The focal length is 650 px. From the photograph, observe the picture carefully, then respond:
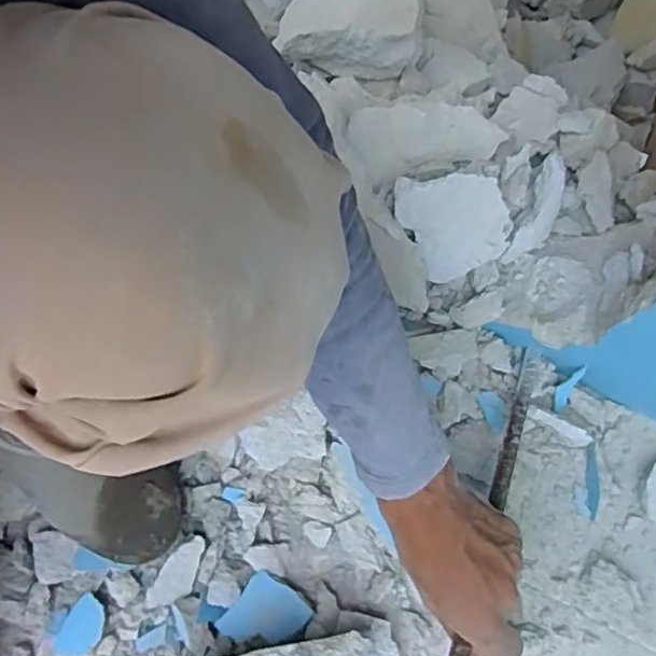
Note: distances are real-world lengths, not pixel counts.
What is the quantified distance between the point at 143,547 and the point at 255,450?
12.1 cm

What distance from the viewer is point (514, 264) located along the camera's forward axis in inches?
24.49

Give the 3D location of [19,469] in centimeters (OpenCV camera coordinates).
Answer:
(-25.8, 11.8, 56.7)

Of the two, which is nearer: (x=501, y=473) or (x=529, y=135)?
(x=501, y=473)

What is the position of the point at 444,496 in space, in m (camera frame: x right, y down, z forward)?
(0.082, 0.118, 0.461)

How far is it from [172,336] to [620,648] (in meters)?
0.56

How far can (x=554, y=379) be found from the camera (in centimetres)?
61.5

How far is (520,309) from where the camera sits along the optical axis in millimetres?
596

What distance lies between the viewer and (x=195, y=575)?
1.944ft

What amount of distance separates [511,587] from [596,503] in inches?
7.19

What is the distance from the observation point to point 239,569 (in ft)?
1.97

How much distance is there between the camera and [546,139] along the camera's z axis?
2.089 ft

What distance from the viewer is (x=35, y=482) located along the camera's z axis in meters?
0.57

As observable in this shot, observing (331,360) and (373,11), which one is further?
(373,11)

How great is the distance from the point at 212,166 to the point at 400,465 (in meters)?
0.31

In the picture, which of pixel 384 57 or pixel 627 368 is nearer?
pixel 627 368

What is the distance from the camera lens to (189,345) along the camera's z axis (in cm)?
17.4

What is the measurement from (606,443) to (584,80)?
0.78 m

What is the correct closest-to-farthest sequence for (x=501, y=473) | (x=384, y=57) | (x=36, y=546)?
(x=501, y=473)
(x=36, y=546)
(x=384, y=57)

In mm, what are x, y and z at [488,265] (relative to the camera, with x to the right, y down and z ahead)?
(151, -59, 601)

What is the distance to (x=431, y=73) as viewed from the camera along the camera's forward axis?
0.76m

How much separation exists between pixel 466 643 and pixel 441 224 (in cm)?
33.3

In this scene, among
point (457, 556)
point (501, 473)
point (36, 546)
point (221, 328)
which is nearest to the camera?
point (221, 328)
